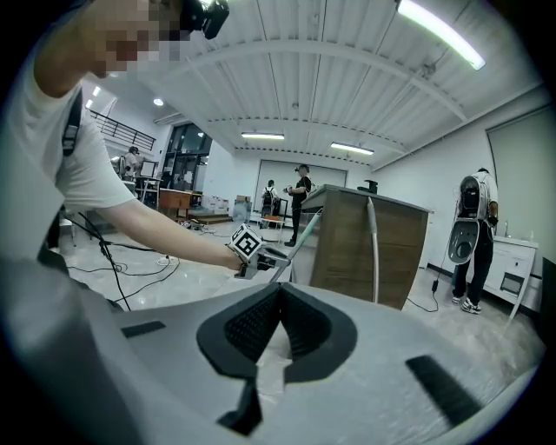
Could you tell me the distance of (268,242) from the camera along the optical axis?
2516mm

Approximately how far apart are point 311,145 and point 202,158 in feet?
16.925

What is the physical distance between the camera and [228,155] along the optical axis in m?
5.050

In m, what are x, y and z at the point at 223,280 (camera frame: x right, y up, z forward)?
(-0.493, -0.545, 1.035)

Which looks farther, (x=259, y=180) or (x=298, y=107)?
(x=259, y=180)

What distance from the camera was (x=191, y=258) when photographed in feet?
0.998

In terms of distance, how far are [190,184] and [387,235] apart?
7.356 m

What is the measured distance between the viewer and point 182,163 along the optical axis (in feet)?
18.625

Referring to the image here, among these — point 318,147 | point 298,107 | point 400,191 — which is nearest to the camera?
point 298,107

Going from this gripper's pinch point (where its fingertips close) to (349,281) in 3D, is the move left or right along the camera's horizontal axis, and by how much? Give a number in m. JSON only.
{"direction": "right", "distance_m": 0.251}

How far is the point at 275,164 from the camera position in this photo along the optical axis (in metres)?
5.022

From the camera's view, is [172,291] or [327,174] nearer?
[172,291]

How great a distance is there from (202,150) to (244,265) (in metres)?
7.172

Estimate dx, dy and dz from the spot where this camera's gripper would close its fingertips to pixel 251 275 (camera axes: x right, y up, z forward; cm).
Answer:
(-8.3, -12.8, 28.0)

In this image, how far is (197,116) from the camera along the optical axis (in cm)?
261.7

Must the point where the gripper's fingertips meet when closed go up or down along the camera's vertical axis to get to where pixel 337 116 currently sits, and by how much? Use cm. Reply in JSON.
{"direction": "up", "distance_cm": 230.2}

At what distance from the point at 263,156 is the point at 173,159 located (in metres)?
5.363

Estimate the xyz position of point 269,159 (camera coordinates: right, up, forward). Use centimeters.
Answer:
(-41.1, 229.7, 491.7)

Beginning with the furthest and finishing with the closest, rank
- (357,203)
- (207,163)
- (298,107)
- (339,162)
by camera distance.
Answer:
(207,163)
(339,162)
(298,107)
(357,203)

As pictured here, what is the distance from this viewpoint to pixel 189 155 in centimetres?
557.0

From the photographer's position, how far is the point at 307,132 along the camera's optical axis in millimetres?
3315

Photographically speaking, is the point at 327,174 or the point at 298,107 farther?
the point at 327,174

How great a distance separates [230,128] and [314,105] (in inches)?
100.85

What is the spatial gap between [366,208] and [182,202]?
337.3 cm

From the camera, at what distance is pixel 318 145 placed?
3.925m

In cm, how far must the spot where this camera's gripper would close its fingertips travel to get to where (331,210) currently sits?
34.6

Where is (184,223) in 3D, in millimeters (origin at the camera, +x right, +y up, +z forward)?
(-1938, -120, 2331)
